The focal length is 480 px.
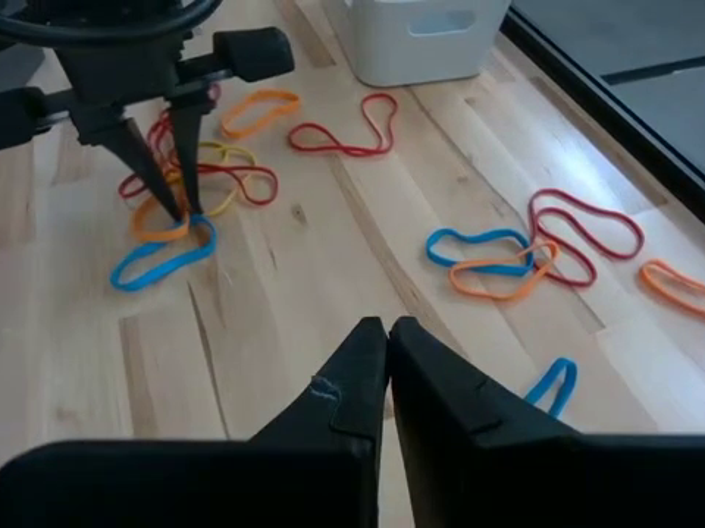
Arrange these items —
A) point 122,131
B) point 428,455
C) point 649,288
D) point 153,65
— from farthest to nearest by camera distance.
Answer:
point 649,288, point 122,131, point 153,65, point 428,455

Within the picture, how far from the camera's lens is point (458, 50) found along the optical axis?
410 millimetres

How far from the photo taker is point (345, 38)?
432 millimetres

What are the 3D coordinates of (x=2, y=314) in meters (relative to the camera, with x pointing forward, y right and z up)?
(0.280, -0.209, -0.030)

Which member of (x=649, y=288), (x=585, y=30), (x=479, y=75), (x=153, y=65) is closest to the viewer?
(x=153, y=65)

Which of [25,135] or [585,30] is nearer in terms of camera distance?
[25,135]

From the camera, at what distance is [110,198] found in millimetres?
336

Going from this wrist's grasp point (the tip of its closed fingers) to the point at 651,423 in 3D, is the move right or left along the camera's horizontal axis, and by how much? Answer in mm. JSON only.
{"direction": "right", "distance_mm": 155}

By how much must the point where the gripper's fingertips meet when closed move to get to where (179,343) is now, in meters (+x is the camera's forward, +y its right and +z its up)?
(0.166, -0.109, -0.029)

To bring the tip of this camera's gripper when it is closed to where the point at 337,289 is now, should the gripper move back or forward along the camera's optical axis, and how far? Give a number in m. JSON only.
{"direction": "forward", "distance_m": 0.192}

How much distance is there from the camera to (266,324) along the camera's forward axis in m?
0.28

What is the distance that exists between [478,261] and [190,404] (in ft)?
0.65

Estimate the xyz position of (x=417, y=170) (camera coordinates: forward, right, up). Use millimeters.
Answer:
(367, 50, 72)

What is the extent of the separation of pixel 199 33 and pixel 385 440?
0.42 m

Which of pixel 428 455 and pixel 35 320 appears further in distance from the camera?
pixel 35 320

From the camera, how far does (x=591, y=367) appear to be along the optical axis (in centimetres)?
27.9

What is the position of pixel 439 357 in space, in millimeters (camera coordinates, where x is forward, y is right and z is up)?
(84, 15, -16)

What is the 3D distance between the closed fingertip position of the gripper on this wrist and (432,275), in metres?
0.21

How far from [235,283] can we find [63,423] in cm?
11.8

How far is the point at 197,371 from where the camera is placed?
0.27m

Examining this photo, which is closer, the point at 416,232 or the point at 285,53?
the point at 285,53

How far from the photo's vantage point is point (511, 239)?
332mm

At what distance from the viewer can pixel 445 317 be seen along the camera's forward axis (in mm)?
294

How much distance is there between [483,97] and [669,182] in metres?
0.16

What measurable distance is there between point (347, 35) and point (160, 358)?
1.042ft

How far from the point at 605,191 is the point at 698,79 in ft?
7.17

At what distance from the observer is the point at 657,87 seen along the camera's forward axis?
1953 millimetres
